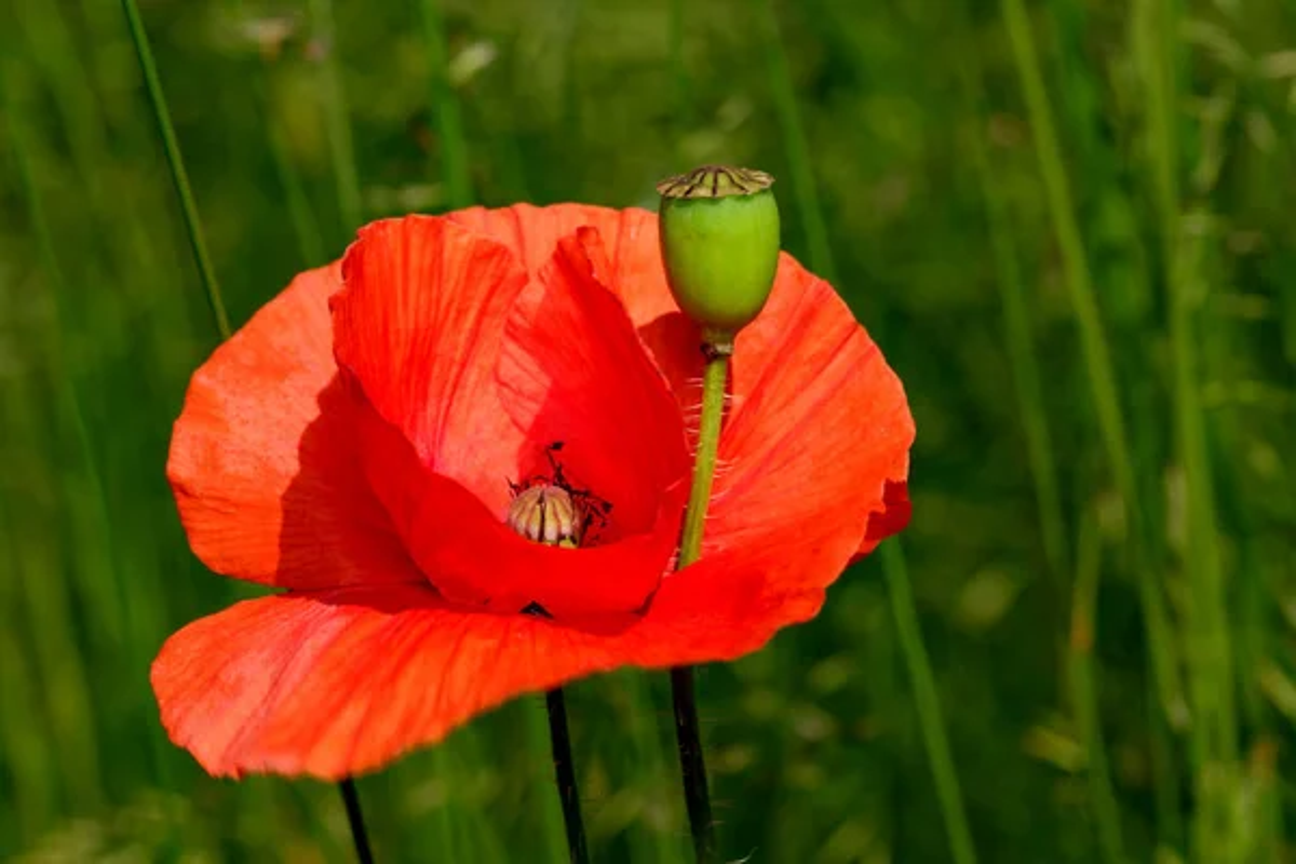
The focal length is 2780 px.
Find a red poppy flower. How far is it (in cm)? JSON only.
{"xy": [437, 452], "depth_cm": 29.1}
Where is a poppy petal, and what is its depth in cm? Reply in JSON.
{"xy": [411, 670], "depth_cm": 24.9}
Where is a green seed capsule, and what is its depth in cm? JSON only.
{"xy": [720, 245], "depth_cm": 25.5}
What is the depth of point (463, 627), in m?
0.256
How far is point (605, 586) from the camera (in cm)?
26.1
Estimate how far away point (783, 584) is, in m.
0.256
